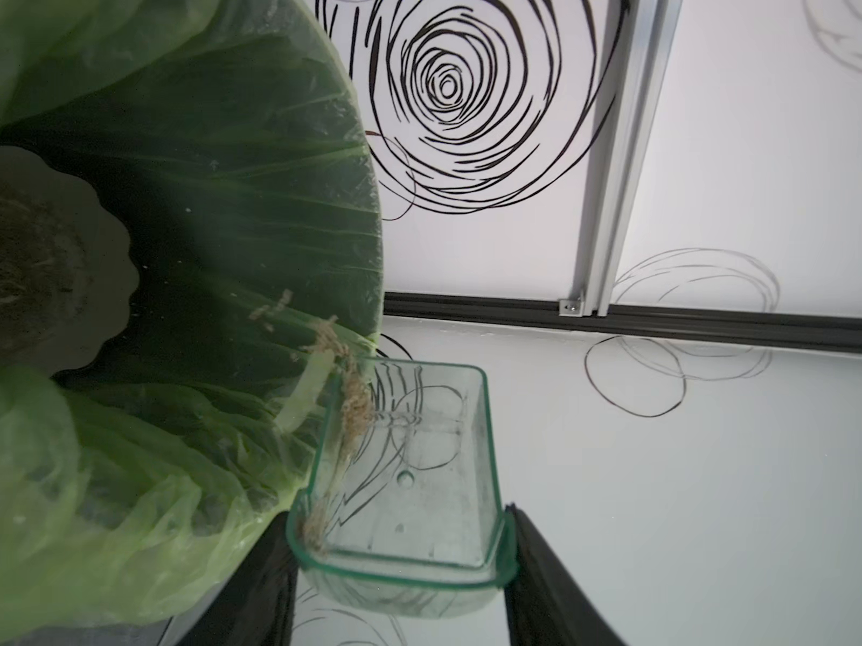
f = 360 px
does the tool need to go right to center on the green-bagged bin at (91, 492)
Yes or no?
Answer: No
